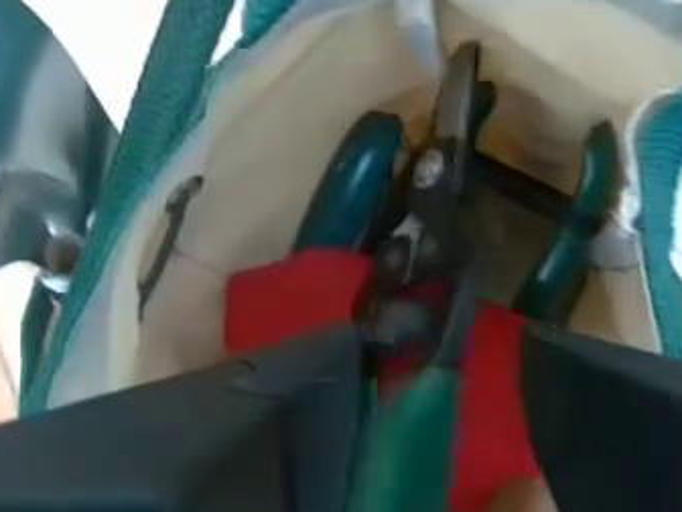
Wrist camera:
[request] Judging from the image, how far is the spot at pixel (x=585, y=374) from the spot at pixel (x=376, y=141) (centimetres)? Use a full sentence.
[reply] The distance from the spot at pixel (x=585, y=374) to the spot at pixel (x=376, y=141) is 7 centimetres.
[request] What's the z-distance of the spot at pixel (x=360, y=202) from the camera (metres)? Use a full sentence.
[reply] The camera is separated from the spot at pixel (x=360, y=202) by 0.14 metres.
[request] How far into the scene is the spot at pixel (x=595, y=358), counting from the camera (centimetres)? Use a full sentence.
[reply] The spot at pixel (x=595, y=358) sits 8 centimetres from the camera.
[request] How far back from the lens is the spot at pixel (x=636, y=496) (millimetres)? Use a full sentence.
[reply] From the lens, the spot at pixel (x=636, y=496) is about 73 millimetres away.
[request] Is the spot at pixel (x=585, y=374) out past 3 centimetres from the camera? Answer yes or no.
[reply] yes
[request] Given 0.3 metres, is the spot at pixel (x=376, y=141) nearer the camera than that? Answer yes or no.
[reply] yes
